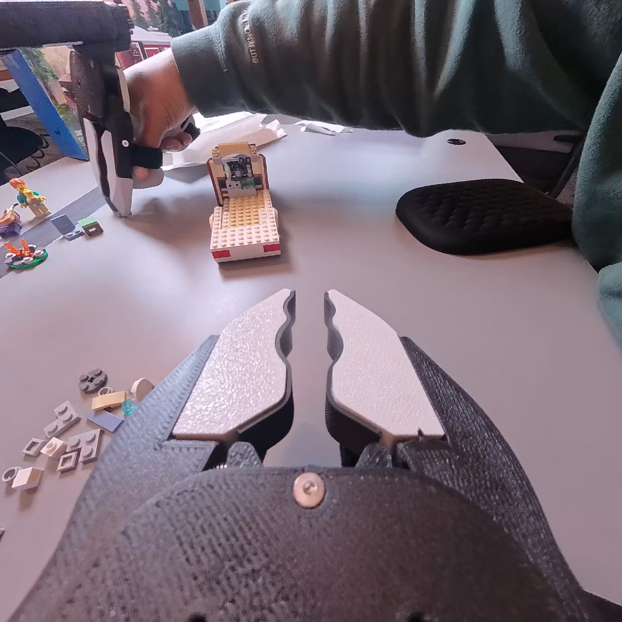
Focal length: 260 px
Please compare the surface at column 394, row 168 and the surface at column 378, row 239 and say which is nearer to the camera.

Closer: the surface at column 378, row 239

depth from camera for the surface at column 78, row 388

6.9 inches, roughly.

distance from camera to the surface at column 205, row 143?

About 15.8 inches from the camera.

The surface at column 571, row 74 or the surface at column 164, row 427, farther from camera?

The surface at column 571, row 74 is farther.

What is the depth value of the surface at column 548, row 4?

Depth: 7.4 inches.

